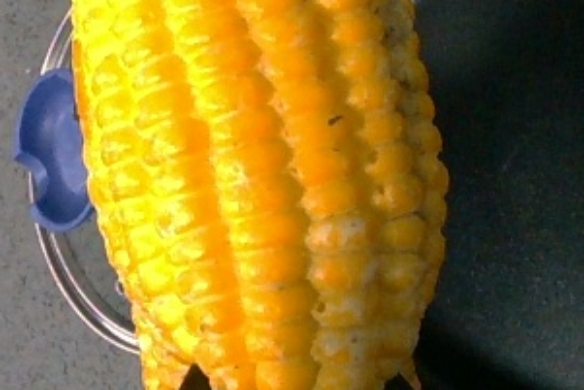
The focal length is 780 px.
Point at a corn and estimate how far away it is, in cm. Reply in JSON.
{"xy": [268, 177], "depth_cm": 8.2}
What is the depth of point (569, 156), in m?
0.20
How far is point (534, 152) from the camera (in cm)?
21.0
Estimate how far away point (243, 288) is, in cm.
8.2
